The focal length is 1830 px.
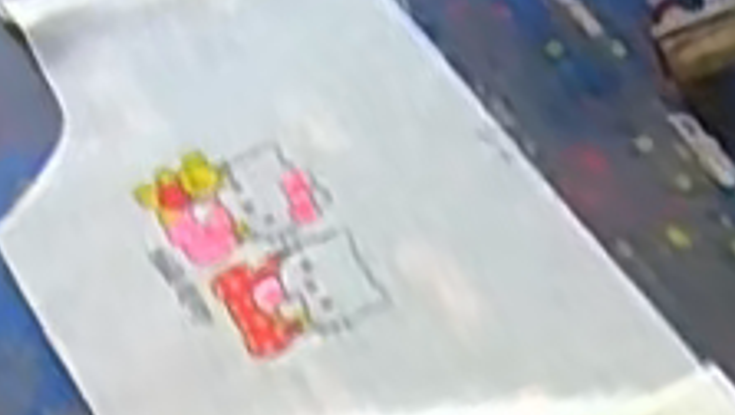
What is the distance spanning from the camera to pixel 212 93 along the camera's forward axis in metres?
0.617

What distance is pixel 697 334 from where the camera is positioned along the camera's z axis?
565mm

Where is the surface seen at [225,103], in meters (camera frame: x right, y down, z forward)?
(-0.048, -0.035, 0.615)

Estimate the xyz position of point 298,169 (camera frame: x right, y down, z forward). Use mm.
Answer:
(-23, -12, 600)

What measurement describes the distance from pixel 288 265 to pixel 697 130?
148 millimetres

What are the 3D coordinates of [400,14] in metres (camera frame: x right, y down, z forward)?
(0.011, -0.068, 0.651)

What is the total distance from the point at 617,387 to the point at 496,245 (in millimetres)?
63

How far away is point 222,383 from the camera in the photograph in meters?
0.552

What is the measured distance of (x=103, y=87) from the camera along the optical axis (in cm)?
61.6

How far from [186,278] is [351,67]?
10.4 cm

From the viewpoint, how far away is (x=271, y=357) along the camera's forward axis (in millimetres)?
558

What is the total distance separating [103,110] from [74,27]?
0.038 meters

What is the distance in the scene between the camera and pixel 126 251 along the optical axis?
0.578 metres

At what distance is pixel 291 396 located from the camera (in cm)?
55.0

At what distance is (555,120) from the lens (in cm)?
62.4

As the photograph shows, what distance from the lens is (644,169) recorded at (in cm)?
60.6

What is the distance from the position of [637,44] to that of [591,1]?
2.9 centimetres
